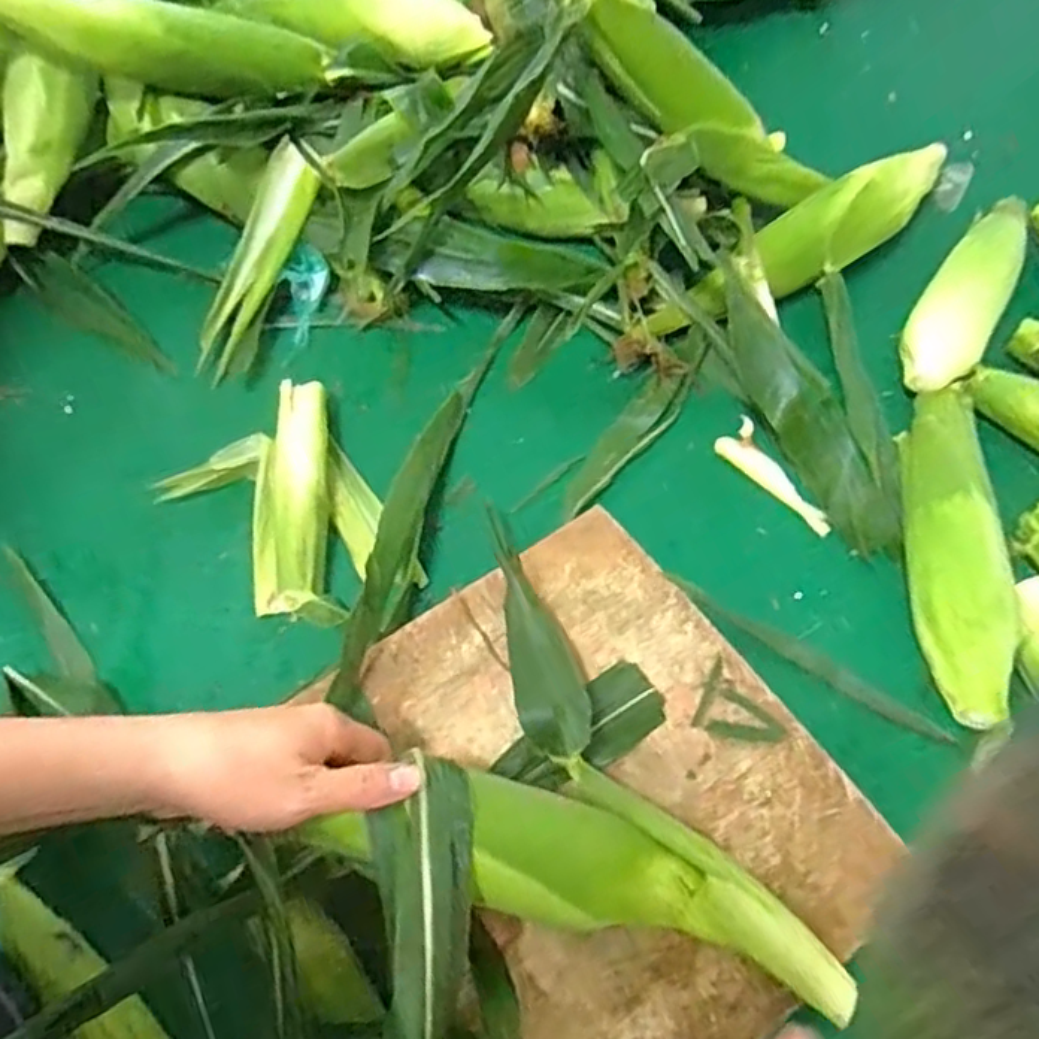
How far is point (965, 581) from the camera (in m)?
0.532
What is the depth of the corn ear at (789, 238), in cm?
68.4
